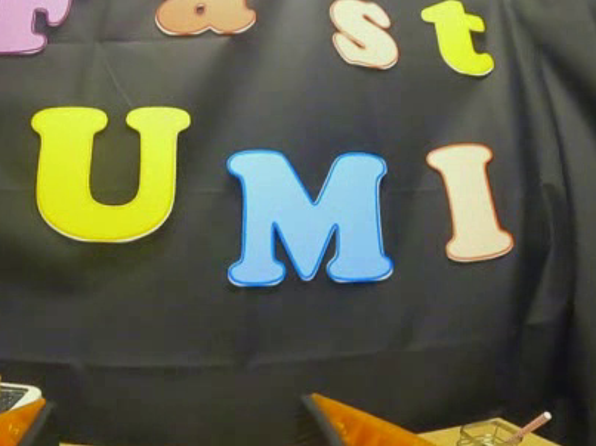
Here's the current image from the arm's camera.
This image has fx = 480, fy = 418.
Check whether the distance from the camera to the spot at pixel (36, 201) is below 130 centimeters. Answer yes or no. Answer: Yes
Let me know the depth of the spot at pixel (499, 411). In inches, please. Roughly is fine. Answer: The spot at pixel (499, 411) sits about 39 inches away.
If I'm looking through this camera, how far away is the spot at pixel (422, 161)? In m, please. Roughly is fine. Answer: The camera is 1.05 meters from the spot at pixel (422, 161).
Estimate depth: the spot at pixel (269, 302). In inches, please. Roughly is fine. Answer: Maybe 35 inches.
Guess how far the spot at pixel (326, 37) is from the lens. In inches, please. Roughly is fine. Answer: I'd estimate 41 inches.
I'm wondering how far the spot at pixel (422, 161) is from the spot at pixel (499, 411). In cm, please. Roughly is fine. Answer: Just about 68 centimeters.
